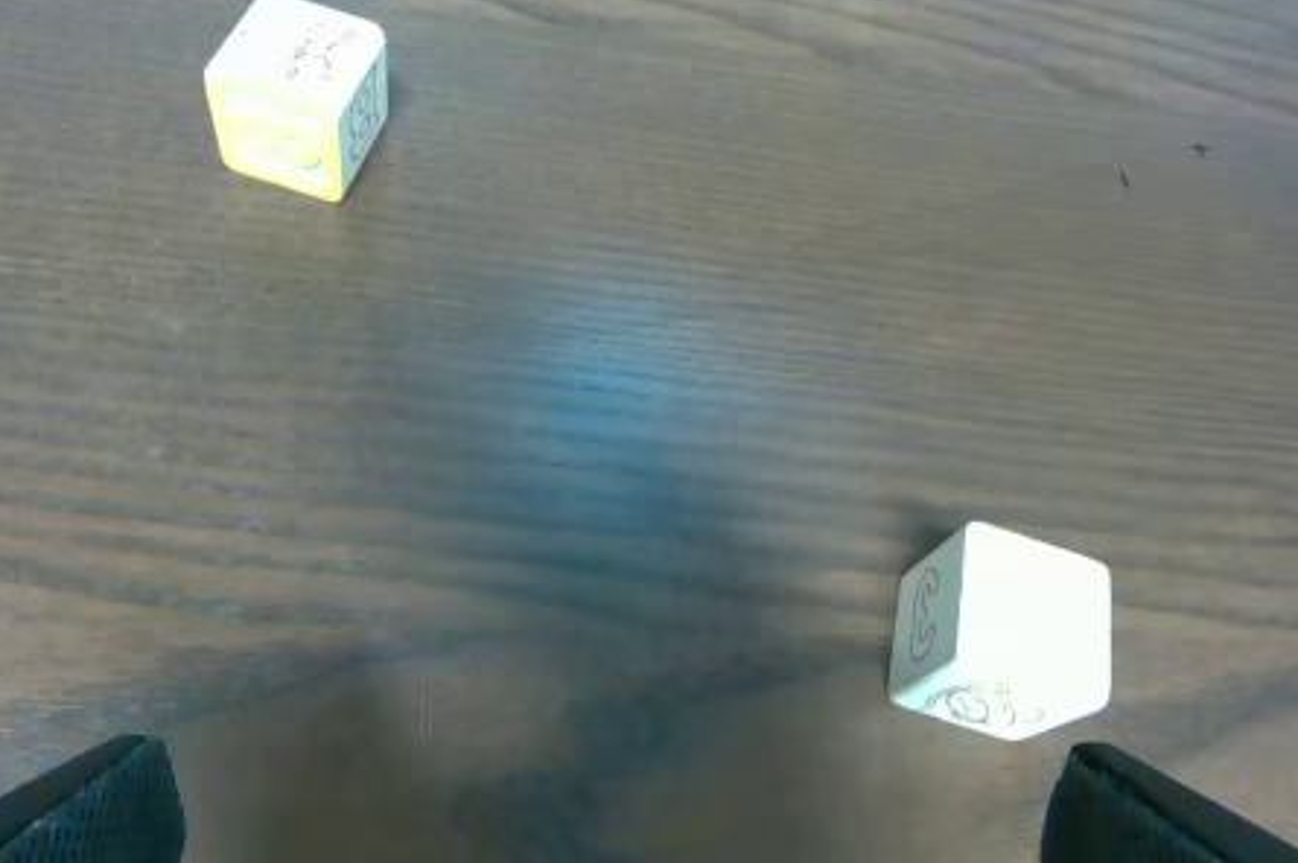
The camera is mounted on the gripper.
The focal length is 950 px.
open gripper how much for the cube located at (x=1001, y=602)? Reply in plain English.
The cube located at (x=1001, y=602) is roughly 4.1 cm across.
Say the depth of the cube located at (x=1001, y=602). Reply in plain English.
Measured from the camera, the cube located at (x=1001, y=602) is 17.4 cm away.
